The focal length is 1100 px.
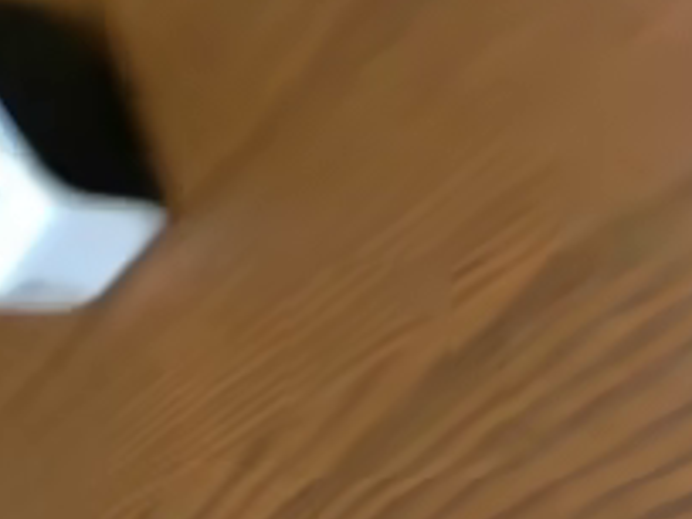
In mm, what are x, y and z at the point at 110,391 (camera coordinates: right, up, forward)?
(-104, -58, 481)

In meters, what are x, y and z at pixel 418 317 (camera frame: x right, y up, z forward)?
(0.021, -0.017, 0.330)

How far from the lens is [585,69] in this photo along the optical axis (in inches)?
10.94

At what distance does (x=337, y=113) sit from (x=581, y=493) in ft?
0.455

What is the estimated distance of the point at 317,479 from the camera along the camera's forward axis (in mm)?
375

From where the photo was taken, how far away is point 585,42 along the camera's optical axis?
277mm

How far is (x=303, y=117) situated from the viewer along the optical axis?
36.4cm

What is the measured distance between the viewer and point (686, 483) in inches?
10.46

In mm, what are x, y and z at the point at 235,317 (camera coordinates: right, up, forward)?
(-41, -21, 402)

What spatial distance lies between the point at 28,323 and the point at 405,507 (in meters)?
0.270

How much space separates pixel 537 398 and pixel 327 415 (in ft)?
0.296

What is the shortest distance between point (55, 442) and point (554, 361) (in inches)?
12.23

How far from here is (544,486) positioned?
0.982 ft

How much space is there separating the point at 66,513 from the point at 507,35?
1.117ft

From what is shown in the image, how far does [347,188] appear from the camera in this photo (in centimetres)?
35.0

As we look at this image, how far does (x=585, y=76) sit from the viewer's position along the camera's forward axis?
0.278 metres

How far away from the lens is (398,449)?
1.122 ft

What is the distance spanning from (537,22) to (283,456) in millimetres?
179
